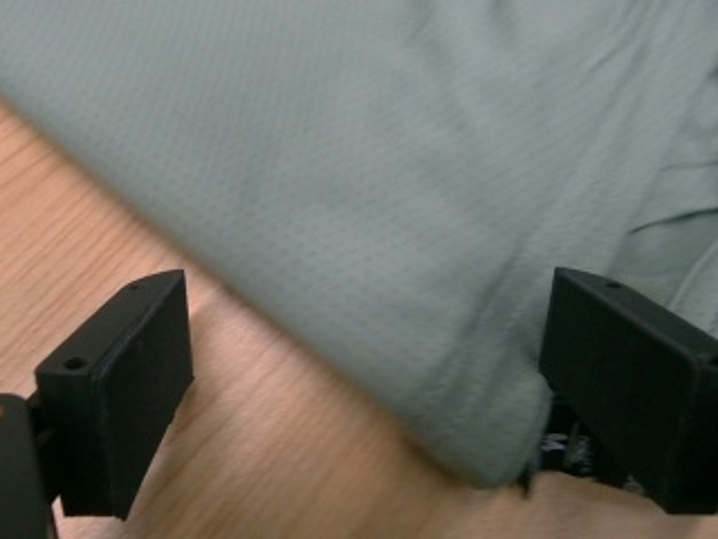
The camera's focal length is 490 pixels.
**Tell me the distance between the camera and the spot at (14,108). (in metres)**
0.113m

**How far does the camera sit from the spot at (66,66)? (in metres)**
0.118m

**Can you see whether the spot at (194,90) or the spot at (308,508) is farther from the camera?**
the spot at (194,90)

